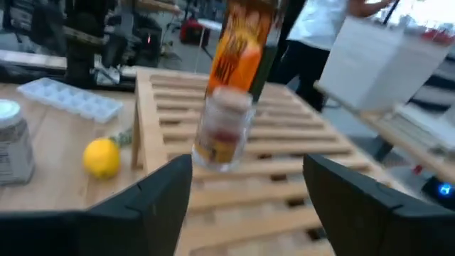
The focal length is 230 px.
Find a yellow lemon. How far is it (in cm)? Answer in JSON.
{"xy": [102, 153], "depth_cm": 33.5}
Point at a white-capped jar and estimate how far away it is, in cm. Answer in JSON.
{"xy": [16, 151], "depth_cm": 28.0}
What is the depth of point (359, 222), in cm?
6.7
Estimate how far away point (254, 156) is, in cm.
21.4
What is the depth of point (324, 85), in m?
1.124
